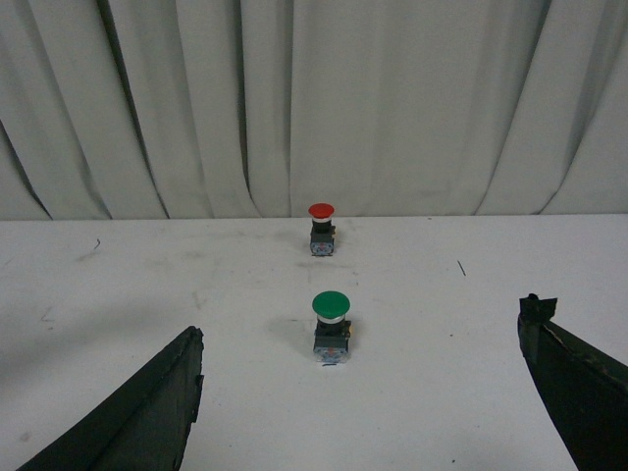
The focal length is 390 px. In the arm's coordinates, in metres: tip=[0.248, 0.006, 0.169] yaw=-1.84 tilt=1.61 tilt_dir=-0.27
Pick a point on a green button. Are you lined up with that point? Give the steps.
Green button: pixel (330, 329)
Where the gripper would land if lowered vertically: below the image
Offset right in the image: about 0.001 m
Offset up in the image: about 0.233 m
Image right, in the arm's axes = (cos(yaw), sin(yaw)) = (cos(-1.84), sin(-1.84)) = (-0.266, -0.964)
Image up, in the arm's axes = (-sin(yaw), cos(yaw)) = (0.964, -0.266)
Move = offset right * image right + offset up * image up = 0.001 * (-0.266, -0.964) + 0.233 * (0.964, -0.266) = (0.224, -0.063) m
Target = tip + move = (0.248, 0.006) + (0.224, -0.063) = (0.472, -0.057) m
Length of the move = sqrt(0.224^2 + (-0.063)^2) = 0.233 m
Lined up (within 0.02 m)? 0.233 >= 0.02, so no
